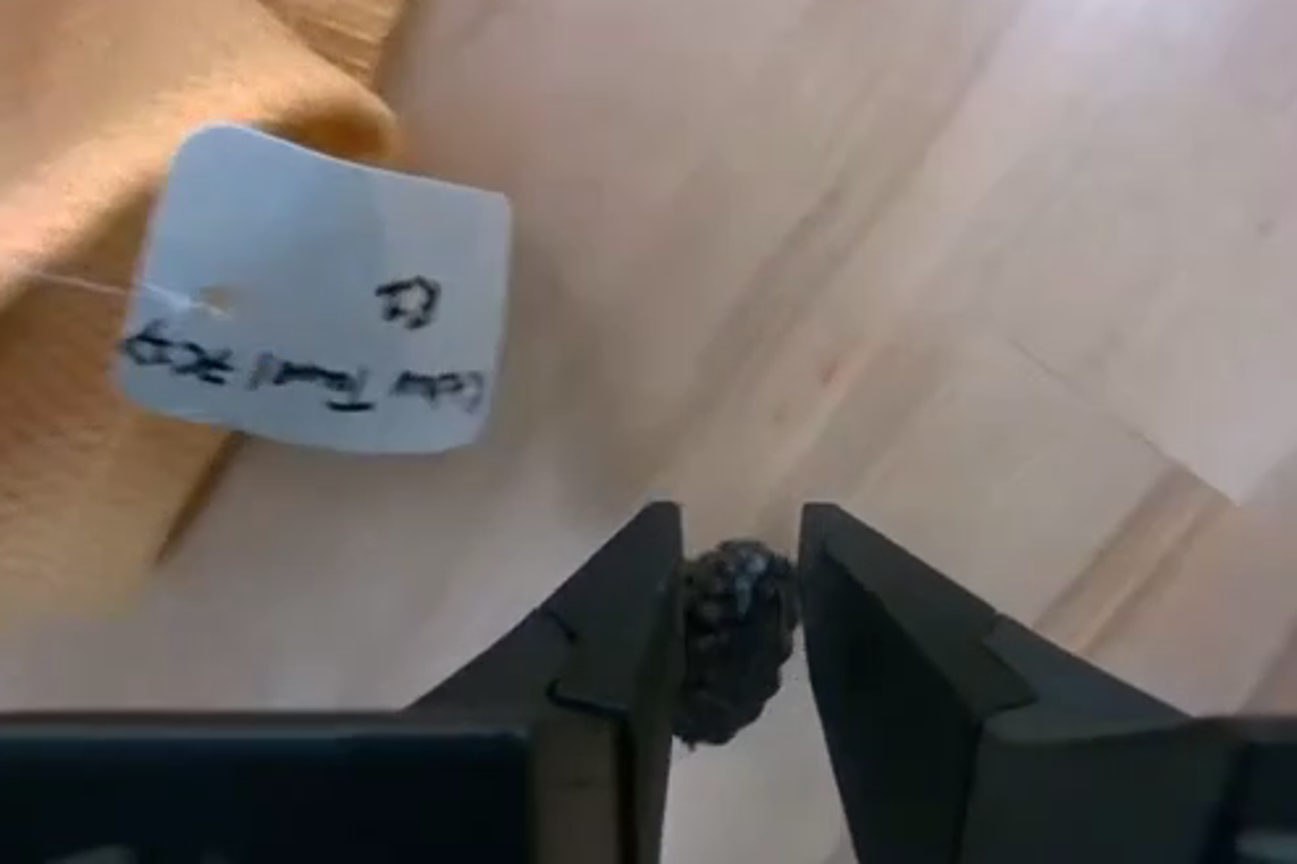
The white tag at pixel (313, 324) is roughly 4.5cm across.
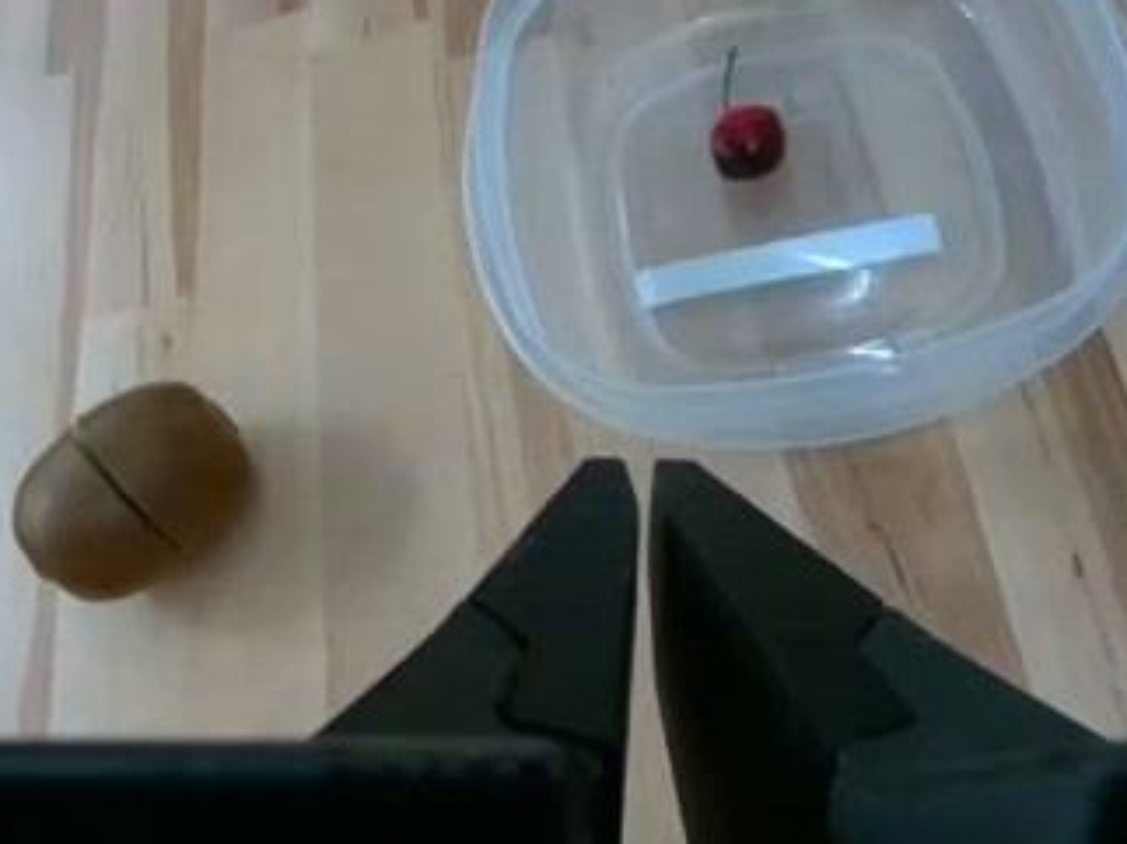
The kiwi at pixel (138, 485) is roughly 6.2cm across.
